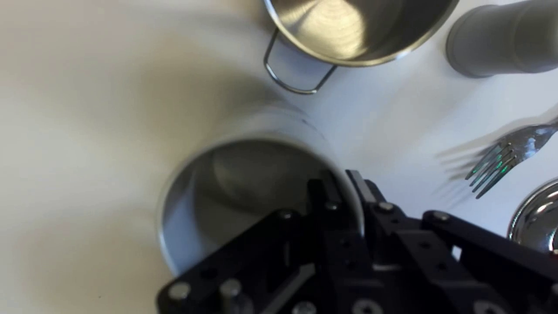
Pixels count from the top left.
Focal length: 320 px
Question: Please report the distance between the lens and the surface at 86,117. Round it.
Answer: 0.23 m.

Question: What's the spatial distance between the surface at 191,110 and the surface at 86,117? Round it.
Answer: 0.08 m.

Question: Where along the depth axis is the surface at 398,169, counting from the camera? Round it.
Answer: 0.24 m.

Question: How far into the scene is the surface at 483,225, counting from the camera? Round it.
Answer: 0.25 m.

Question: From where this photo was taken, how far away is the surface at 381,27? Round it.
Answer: 0.21 m.

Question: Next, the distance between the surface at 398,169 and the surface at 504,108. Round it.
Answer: 0.08 m.

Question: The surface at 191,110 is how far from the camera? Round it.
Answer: 0.23 m.

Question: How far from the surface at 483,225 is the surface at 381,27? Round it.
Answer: 0.17 m.

